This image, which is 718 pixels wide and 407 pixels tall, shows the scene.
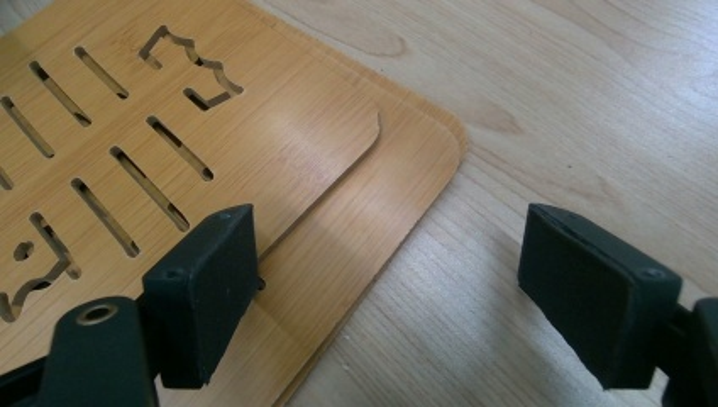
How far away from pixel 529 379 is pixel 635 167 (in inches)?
2.92

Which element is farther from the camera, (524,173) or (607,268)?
(524,173)

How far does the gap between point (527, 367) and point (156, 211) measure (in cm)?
11.6

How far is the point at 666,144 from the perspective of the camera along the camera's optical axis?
0.12m

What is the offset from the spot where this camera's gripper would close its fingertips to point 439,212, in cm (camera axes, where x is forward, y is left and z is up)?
(0.2, -1.6, 0.4)

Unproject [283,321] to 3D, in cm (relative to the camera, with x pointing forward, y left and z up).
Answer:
(9.8, 2.0, -3.2)

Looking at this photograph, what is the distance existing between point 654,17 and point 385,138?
114 mm

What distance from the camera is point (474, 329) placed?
102mm

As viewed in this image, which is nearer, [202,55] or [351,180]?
[351,180]

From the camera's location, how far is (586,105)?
0.12m

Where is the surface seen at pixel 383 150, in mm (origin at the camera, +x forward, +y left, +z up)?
(115, -8, 16)

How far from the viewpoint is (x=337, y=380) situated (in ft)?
0.33

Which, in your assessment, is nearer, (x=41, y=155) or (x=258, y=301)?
(x=258, y=301)

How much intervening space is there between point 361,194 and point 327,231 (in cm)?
1.5

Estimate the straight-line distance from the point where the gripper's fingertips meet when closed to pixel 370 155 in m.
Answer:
0.02

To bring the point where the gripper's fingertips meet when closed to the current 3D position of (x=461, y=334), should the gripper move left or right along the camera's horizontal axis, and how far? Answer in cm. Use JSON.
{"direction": "right", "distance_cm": 2.0}

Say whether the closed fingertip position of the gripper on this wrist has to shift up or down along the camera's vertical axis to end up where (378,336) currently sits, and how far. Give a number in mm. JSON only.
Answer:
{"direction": "down", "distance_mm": 31}

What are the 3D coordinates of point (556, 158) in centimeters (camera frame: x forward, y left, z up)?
(11.8, -6.4, 1.4)

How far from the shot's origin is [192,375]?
0.06 meters

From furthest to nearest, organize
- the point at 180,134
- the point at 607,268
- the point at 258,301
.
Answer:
the point at 180,134 > the point at 258,301 > the point at 607,268

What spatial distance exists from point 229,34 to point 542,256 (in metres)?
0.13

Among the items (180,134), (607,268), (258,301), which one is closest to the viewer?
(607,268)

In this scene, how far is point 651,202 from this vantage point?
111 mm

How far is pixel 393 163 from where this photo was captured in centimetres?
11.3

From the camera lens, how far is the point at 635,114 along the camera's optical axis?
12.2 centimetres

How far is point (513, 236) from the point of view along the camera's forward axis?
0.11m

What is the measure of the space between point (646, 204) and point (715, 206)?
0.02 m
